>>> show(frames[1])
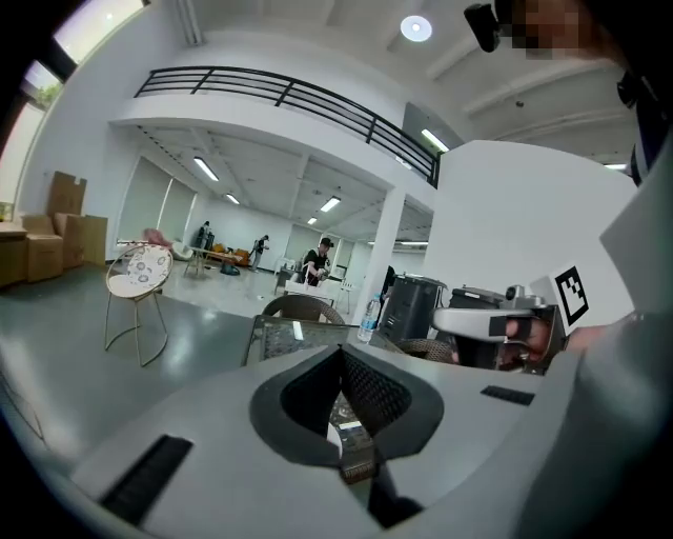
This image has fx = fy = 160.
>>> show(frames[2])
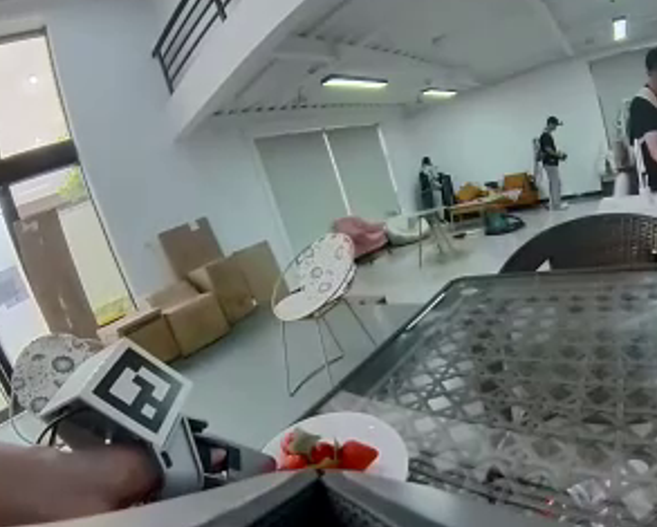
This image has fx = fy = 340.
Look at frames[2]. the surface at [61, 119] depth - 3.20 m
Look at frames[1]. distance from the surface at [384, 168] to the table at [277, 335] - 2.44 m
